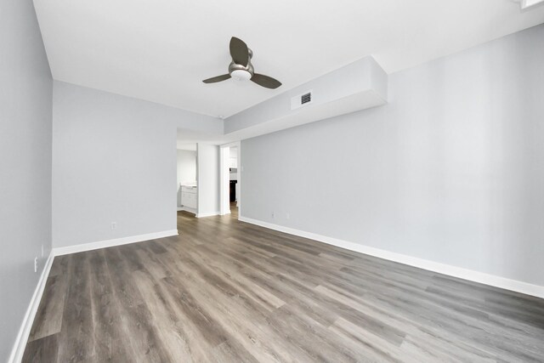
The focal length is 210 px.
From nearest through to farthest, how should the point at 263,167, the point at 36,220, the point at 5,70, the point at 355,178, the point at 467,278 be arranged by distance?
the point at 5,70
the point at 36,220
the point at 467,278
the point at 355,178
the point at 263,167

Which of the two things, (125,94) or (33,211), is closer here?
(33,211)

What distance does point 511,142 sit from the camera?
2180mm

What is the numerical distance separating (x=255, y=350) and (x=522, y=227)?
2830 millimetres

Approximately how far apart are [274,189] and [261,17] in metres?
3.36

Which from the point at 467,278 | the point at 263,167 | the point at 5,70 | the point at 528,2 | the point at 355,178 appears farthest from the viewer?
the point at 263,167

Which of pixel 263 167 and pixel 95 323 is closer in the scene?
pixel 95 323

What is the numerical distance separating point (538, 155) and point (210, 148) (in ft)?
20.9

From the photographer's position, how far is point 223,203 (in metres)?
6.59

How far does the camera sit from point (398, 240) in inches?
115

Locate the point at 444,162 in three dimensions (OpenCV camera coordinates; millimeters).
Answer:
(2122, -229, 2559)

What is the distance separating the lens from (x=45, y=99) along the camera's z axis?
2.58 m

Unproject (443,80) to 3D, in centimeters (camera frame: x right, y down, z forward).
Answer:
(212, -125, 258)

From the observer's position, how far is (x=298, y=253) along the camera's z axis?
3252 millimetres

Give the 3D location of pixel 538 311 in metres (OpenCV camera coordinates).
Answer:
(2.31, 1.13, 1.81)

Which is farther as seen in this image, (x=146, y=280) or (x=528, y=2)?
(x=146, y=280)

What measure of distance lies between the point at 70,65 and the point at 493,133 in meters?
5.22

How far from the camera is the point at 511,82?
218 centimetres

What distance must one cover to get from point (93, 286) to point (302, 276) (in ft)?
7.54

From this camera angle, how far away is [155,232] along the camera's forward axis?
4047 mm

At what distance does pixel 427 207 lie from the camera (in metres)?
2.68

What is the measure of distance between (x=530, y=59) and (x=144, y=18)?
12.6 feet

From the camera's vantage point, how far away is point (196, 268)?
107 inches
